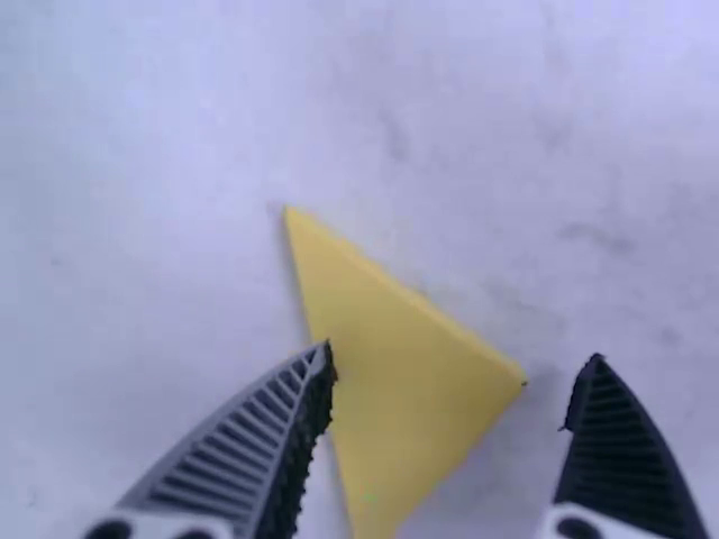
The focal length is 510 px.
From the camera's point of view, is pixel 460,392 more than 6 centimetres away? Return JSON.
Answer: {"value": true}
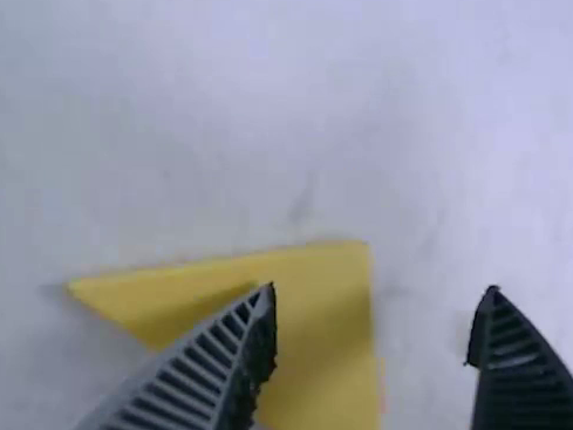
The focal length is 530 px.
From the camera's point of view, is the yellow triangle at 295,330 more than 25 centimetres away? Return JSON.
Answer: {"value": false}
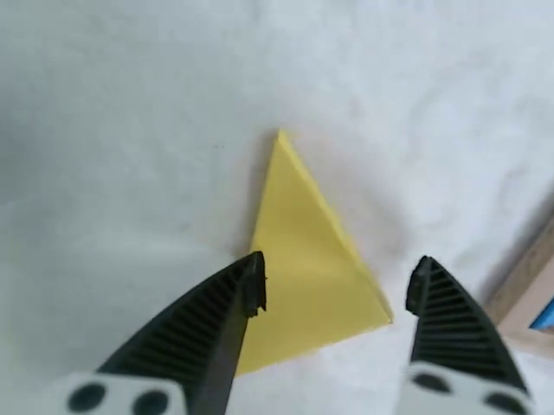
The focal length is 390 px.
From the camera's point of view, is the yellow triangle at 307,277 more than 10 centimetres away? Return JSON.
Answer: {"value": true}
